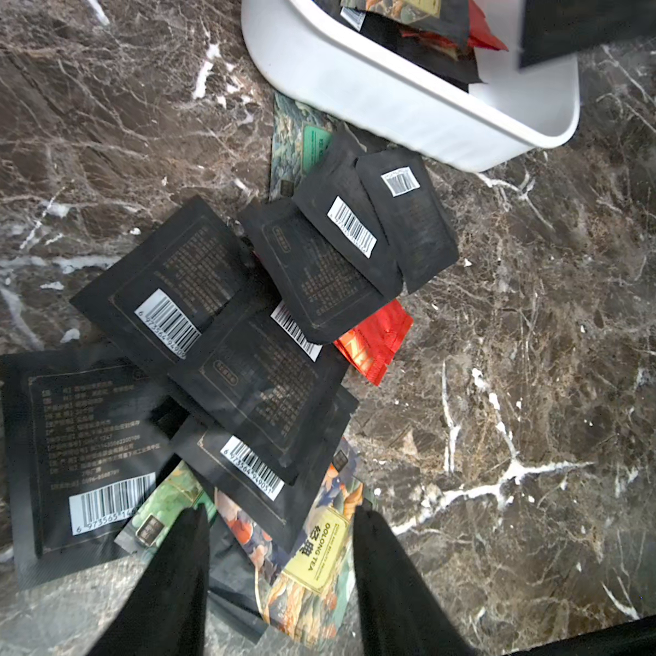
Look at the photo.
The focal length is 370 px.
**If the gripper slid straight sideways into the barcode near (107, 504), which side of the barcode, as the camera sees it, would take the hit, left or right?
[A] left [B] right**
B

**Would cropping away the right half of the photo leave the barcode in it?
[A] no [B] yes**
B

